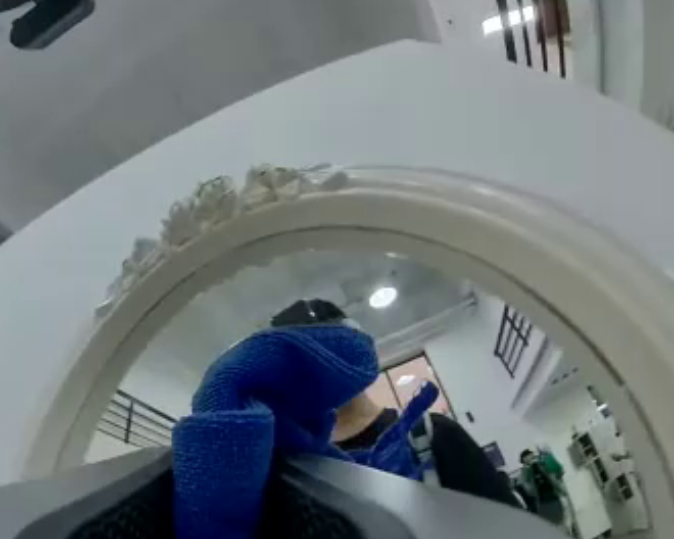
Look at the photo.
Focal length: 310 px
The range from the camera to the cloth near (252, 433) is 0.08 m.
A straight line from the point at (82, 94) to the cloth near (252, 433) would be 4.32 m long.
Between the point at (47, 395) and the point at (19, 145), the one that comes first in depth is the point at (47, 395).
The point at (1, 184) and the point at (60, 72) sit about 1.74 m from each other.
